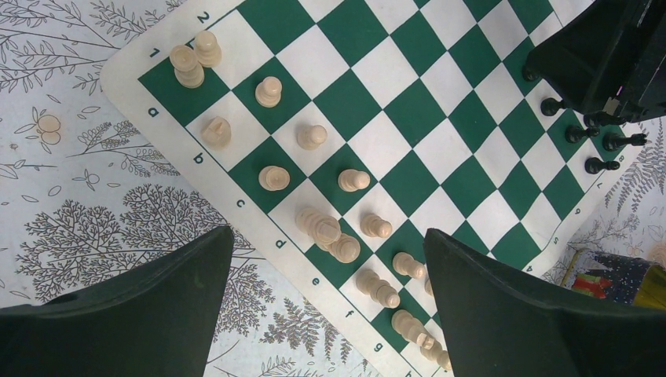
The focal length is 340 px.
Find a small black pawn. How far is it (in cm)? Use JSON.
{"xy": [595, 165], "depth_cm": 30.5}
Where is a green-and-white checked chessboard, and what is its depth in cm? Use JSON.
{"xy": [396, 70], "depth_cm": 24.5}
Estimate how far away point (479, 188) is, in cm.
27.2
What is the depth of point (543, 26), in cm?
28.6
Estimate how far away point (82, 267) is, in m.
0.193
